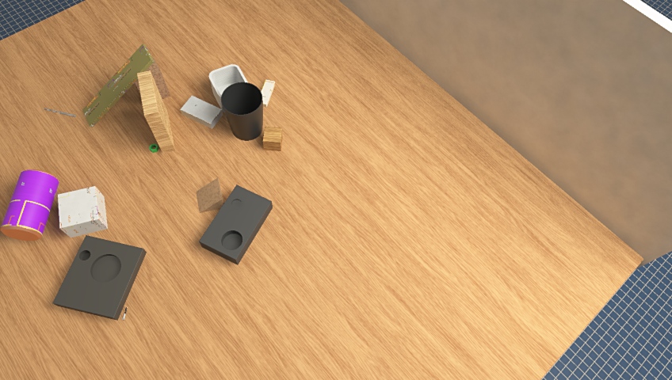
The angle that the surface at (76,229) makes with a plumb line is 0°.
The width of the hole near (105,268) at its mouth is 5 centimetres.
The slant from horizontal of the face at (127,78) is 35°.
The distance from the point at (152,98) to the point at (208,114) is 15 centimetres.
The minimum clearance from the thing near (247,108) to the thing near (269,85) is 3 centimetres.
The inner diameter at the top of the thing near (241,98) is 8 centimetres.
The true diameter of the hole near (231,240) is 4 centimetres.
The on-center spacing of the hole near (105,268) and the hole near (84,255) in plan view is 5 centimetres.
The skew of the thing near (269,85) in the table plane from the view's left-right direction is 77°.
